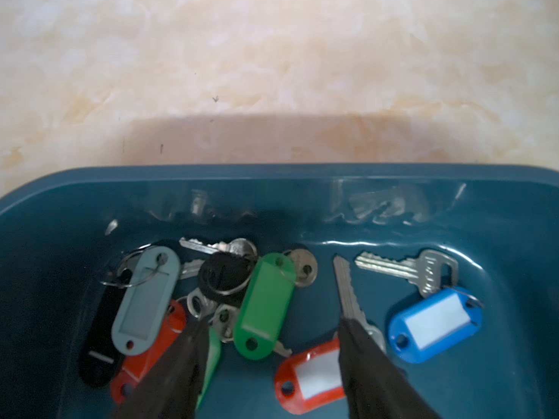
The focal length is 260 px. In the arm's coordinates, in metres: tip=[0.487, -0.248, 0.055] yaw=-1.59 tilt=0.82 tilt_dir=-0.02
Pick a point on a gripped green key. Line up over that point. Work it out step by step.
Gripped green key: at (268, 296)
Where the gripper would land: (270, 322)
Gap right in the image ≈ -0.001 m
Gap up in the image ≈ 0.011 m
Image right, in the arm's axes = (cos(yaw), sin(yaw)) = (cos(-1.59), sin(-1.59)) = (-0.019, -1.000)
Image up, in the arm's axes = (-sin(yaw), cos(yaw)) = (1.000, -0.019)
Move = gap right × image right + gap up × image up = -0.001 × (-0.019, -1.000) + 0.011 × (1.000, -0.019) = (0.011, 0.001) m
Target = tip + move = (0.487, -0.248) + (0.011, 0.001) = (0.498, -0.247) m
Distance to move = √(0.011² + 0.001²) = 0.011 m
Lined up before moving (within 0.02 m)? 0.011 < 0.02, so yes
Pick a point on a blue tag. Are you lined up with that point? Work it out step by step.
Blue tag: at (442, 320)
Where the gripper would land: (270, 322)
Gap right in the image ≈ 0.086 m
Gap up in the image ≈ 0.000 m
Image right, in the arm's axes = (cos(yaw), sin(yaw)) = (cos(-1.59), sin(-1.59)) = (-0.019, -1.000)
Image up, in the arm's axes = (-sin(yaw), cos(yaw)) = (1.000, -0.019)
Move = gap right × image right + gap up × image up = 0.086 × (-0.019, -1.000) + 0.000 × (1.000, -0.019) = (-0.002, -0.086) m
Target = tip + move = (0.487, -0.248) + (-0.002, -0.086) = (0.485, -0.334) m
Distance to move = √((-0.002)² + (-0.086)²) = 0.086 m
Lined up (within 0.02 m)? 0.086 ≥ 0.02, so no
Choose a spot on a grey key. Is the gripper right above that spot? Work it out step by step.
Grey key: at (419, 269)
Where the gripper would land: (270, 322)
Gap right in the image ≈ 0.081 m
Gap up in the image ≈ 0.023 m
Image right, in the arm's axes = (cos(yaw), sin(yaw)) = (cos(-1.59), sin(-1.59)) = (-0.019, -1.000)
Image up, in the arm's axes = (-sin(yaw), cos(yaw)) = (1.000, -0.019)
Move = gap right × image right + gap up × image up = 0.081 × (-0.019, -1.000) + 0.023 × (1.000, -0.019) = (0.021, -0.081) m
Target = tip + move = (0.487, -0.248) + (0.021, -0.081) = (0.508, -0.329) m
Distance to move = √(0.021² + (-0.081)²) = 0.084 m
Lined up (within 0.02 m)? 0.084 ≥ 0.02, so no
